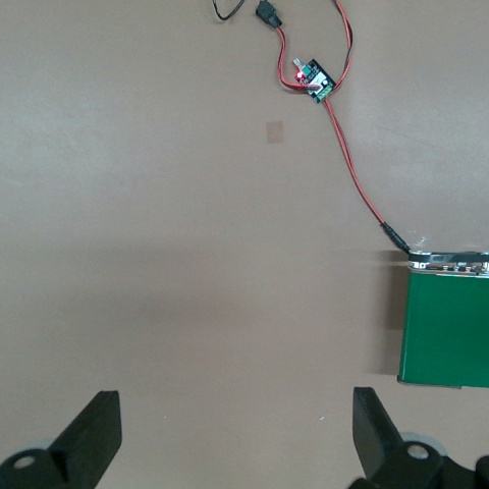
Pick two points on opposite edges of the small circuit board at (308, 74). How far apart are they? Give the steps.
Physical span ≈ 6.5 cm
Opposite edges: (295, 59), (327, 94)
Span in the image = sqrt((327 - 295)^2 + (94 - 59)^2) = 47 px
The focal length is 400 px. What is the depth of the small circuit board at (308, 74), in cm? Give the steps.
Distance = focal length * physical span / span in the image = 400 * 6.5 / 47 = 55.3 cm
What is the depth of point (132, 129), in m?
0.565
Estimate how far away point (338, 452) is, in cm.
61.9
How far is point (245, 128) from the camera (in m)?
0.555
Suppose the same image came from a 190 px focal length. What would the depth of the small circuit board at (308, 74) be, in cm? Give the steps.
Distance = focal length * physical span / span in the image = 190 * 6.5 / 47 = 26.3 cm
